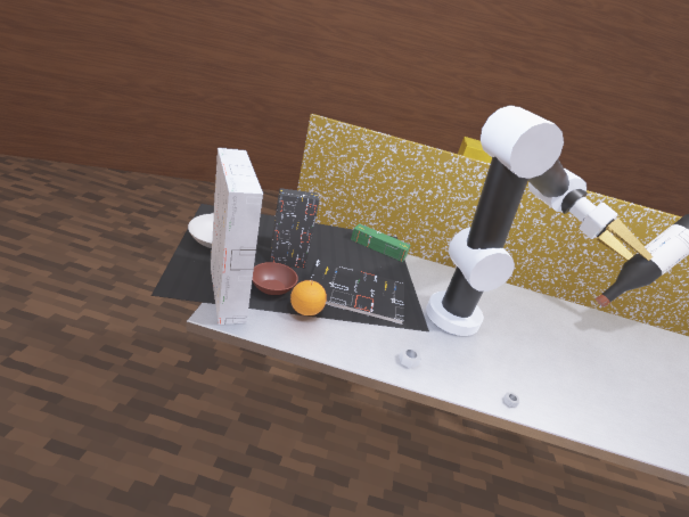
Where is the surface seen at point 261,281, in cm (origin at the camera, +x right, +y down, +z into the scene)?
(-19.3, 5.5, 95.5)

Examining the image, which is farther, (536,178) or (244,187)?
(536,178)

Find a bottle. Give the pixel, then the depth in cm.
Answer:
(662,257), 100.5 cm

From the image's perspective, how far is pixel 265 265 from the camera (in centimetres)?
97.0

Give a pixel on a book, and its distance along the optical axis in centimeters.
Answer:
[361, 292], 99.8 centimeters

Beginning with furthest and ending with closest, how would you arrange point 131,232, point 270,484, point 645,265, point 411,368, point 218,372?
point 131,232 → point 218,372 → point 270,484 → point 645,265 → point 411,368

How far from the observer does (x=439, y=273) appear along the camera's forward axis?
3.877ft

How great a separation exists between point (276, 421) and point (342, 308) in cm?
86.3

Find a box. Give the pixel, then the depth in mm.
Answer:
(293,227), 979 mm

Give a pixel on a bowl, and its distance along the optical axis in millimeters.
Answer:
[273, 278], 976 millimeters

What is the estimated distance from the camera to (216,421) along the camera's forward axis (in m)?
1.529

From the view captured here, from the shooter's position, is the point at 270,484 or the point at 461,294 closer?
the point at 461,294

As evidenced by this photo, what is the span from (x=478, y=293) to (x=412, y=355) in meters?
0.217

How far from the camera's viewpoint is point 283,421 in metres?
1.591

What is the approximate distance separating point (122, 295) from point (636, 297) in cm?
217.7

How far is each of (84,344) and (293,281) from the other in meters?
1.240

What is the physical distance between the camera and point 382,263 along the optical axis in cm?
115.7

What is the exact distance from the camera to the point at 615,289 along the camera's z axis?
1042 mm

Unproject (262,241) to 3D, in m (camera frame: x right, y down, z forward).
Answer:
(-0.222, -0.044, 1.112)

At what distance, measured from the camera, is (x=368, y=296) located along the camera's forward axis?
98.8 cm

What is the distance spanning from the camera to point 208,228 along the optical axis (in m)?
1.088
